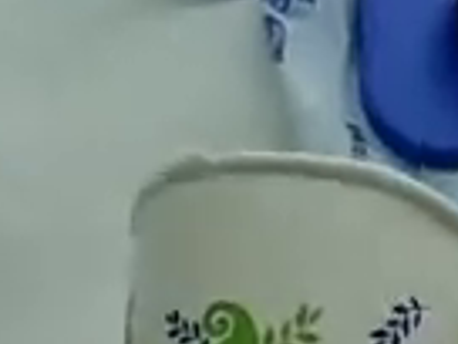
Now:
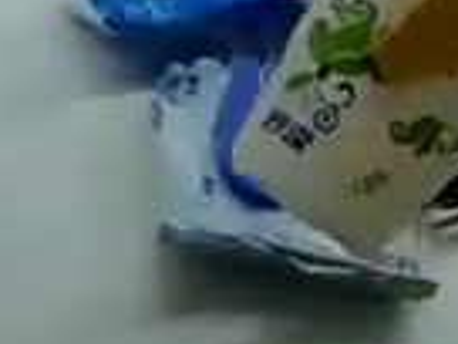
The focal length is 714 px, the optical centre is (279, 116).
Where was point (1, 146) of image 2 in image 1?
[67, 92]
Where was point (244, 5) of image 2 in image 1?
out of view
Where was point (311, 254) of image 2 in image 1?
out of view
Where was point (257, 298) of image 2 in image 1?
hidden
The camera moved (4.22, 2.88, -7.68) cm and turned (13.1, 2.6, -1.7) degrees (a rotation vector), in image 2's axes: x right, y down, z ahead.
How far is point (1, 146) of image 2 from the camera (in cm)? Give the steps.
Same point in image 1: (67, 92)
Lens distortion: too large to triangulate
Estimated depth ≈ 30.3 cm
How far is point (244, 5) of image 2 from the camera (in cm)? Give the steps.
Same point in image 1: out of view, so can't triangulate
Estimated depth ≈ 37.3 cm
